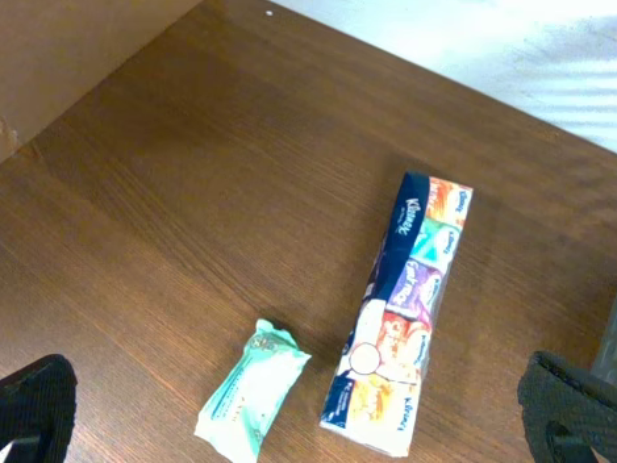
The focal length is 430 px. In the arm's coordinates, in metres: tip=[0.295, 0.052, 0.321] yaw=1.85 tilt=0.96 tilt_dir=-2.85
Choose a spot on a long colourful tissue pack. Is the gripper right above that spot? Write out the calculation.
Long colourful tissue pack: pixel (382, 371)
Spot straight below the gripper: (315, 439)
Gap right in the picture ~ 0.056 m
Gap up in the picture ~ 0.050 m
Picture right, in the arm's axes = (cos(yaw), sin(yaw)) = (cos(1.85), sin(1.85)) = (-0.276, 0.961)
Picture up, in the arm's axes = (-sin(yaw), cos(yaw)) = (-0.961, -0.276)
Move = gap right * picture right + gap up * picture up = 0.056 * (-0.276, 0.961) + 0.050 * (-0.961, -0.276) = (-0.064, 0.040) m
Goal = tip + move = (0.295, 0.052) + (-0.064, 0.040) = (0.231, 0.092) m
Length of the move = sqrt((-0.064)**2 + 0.040**2) = 0.075 m
Lined up (within 0.02 m)? 0.075 >= 0.02, so no
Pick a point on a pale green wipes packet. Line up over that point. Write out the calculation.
Pale green wipes packet: pixel (238, 412)
Spot straight below the gripper: (315, 439)
Gap right in the picture ~ -0.067 m
Gap up in the picture ~ 0.019 m
Picture right, in the arm's axes = (cos(yaw), sin(yaw)) = (cos(1.85), sin(1.85)) = (-0.276, 0.961)
Picture up, in the arm's axes = (-sin(yaw), cos(yaw)) = (-0.961, -0.276)
Move = gap right * picture right + gap up * picture up = -0.067 * (-0.276, 0.961) + 0.019 * (-0.961, -0.276) = (0.000, -0.070) m
Goal = tip + move = (0.295, 0.052) + (0.000, -0.070) = (0.295, -0.018) m
Length of the move = sqrt(0.000**2 + (-0.070)**2) = 0.070 m
Lined up already (within 0.02 m)? 0.070 >= 0.02, so no
